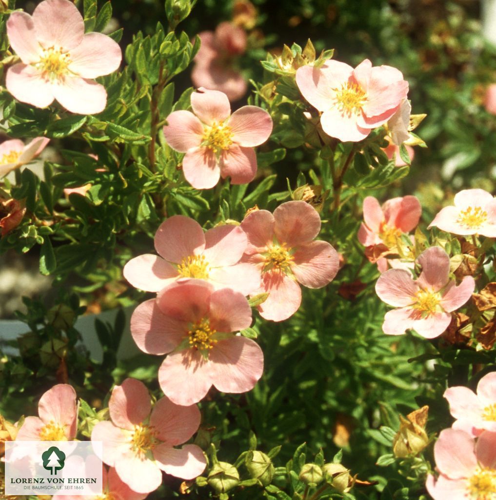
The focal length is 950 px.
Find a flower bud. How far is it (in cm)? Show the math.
Position in the image: (411, 434)
Endpoints: (400, 457), (425, 406)
Size in the image = √((425 - 400)² + (457 - 406)²) = 57 px
True size ≈ 1.3 cm
Depth = focal length · true size / size in the image = 950 · 1.3 / 57 = 21.7 cm
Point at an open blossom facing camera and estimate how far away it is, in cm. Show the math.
Position in the image: (194, 257)
Endpoints: (127, 262), (252, 266)
Size in the image = √((252 - 127)² + (266 - 262)²) = 125 px
True size ≈ 3.0 cm
Depth = focal length · true size / size in the image = 950 · 3.0 / 125 = 22.8 cm
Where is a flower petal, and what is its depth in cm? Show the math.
Position in the image: (235, 364)
Endpoints: (224, 392), (248, 338)
Size in the image = √((248 - 224)² + (392 - 338)²) = 59 px
True size ≈ 1.4 cm
Depth = focal length · true size / size in the image = 950 · 1.4 / 59 = 22.5 cm
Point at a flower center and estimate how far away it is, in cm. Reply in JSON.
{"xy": [202, 335], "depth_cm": 22.1}
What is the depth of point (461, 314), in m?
0.228
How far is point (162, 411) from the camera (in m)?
0.227
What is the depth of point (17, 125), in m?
0.233
